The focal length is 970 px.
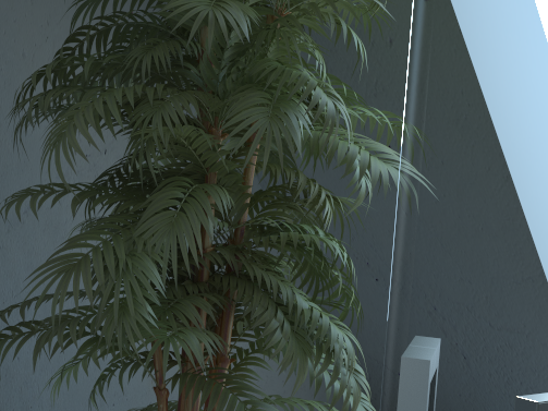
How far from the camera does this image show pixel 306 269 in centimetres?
228

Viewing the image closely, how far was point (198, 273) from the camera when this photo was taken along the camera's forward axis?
2.07 m

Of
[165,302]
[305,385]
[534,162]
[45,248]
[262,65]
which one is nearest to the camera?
[534,162]

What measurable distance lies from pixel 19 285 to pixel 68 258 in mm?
1306

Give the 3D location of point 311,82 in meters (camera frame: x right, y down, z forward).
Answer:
(0.07, -0.22, 1.75)

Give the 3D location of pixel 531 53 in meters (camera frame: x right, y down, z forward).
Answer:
(0.12, -0.07, 0.47)

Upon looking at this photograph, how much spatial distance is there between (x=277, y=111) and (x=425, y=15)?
128 cm

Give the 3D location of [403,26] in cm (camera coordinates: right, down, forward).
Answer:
(35, -49, 269)

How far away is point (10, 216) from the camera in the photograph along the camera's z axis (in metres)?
2.94

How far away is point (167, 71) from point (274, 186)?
41 centimetres

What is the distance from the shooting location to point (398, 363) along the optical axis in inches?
19.1

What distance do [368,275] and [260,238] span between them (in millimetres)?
1417

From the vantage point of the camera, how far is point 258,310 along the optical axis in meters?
1.95

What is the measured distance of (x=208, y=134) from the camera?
1885 mm

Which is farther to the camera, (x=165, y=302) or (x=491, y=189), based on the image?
(x=165, y=302)

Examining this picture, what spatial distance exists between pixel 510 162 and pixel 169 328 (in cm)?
156

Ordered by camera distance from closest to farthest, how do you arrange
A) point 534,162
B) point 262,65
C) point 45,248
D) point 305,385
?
point 534,162 < point 262,65 < point 45,248 < point 305,385

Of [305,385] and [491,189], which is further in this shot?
[305,385]

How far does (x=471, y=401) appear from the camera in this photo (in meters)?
0.48

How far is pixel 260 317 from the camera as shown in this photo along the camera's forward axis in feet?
6.36

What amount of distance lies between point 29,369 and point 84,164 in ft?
2.22

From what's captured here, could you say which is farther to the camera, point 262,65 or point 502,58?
point 262,65

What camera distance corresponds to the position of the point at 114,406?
325 cm
